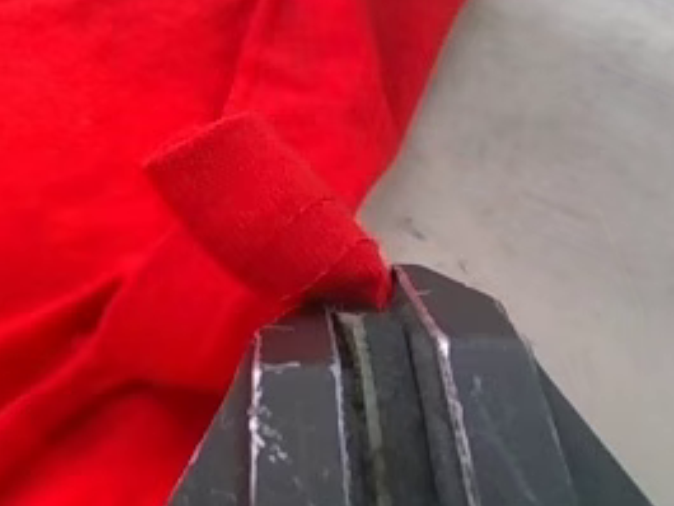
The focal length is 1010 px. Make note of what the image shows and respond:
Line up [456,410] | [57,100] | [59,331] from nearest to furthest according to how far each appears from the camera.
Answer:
[456,410] → [59,331] → [57,100]

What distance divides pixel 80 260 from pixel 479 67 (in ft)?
0.49

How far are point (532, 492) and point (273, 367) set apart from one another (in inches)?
0.81

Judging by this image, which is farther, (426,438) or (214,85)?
(214,85)

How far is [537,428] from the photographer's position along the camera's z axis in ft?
0.22

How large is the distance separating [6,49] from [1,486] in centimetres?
13.9

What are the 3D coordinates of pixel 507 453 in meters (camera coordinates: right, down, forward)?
(0.011, 0.013, 0.065)

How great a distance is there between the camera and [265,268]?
0.283 ft

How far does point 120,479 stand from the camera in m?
0.15

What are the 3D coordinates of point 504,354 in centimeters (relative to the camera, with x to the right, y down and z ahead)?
(1.2, 0.7, 7.2)

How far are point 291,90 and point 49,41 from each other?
0.06 metres

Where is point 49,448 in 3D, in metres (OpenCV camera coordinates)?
(-0.044, 0.030, 0.150)

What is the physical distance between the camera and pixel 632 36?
0.34 metres

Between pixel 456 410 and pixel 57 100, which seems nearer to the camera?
pixel 456 410

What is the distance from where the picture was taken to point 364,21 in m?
0.28

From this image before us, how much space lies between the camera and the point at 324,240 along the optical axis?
0.09 m

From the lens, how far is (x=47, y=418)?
15.2cm

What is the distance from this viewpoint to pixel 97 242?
0.665 feet

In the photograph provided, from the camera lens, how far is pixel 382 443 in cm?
6.8

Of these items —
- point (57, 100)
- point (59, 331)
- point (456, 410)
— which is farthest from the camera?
point (57, 100)

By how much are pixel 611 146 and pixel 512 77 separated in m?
0.04

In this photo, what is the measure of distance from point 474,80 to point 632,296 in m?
0.09
